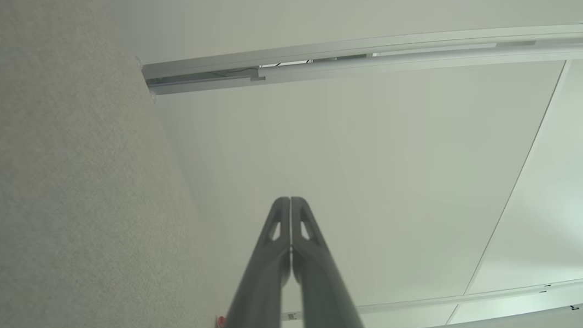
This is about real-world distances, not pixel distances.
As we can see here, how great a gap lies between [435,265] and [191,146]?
0.944 m

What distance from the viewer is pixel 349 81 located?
638 mm

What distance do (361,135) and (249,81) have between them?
1.017ft

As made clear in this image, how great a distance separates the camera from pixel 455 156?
0.734 metres

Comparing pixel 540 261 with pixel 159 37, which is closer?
pixel 159 37

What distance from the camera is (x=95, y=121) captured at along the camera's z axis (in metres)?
0.219

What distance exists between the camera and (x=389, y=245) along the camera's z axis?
2.939ft

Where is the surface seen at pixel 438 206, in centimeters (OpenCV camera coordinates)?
(45.8, 13.1, 81.9)

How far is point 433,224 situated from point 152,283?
855 millimetres

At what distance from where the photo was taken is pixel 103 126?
22.9cm

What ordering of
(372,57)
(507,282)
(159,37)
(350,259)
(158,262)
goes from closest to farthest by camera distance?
(158,262)
(159,37)
(372,57)
(350,259)
(507,282)

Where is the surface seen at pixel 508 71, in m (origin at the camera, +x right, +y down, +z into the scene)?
(0.508, -0.218, 0.625)

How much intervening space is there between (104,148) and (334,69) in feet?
1.685

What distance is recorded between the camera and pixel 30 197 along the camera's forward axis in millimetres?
150

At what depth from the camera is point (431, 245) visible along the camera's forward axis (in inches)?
35.69

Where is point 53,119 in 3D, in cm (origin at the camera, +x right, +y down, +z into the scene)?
(-15.7, -3.0, 17.7)

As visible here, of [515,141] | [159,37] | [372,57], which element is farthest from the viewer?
[515,141]

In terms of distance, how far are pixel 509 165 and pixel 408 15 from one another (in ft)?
1.757

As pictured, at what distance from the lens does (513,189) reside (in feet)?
2.582

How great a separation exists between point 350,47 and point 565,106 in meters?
0.577

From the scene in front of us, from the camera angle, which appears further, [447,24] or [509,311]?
[509,311]

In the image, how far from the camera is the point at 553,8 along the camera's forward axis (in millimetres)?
564

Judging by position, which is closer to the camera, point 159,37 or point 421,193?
point 159,37
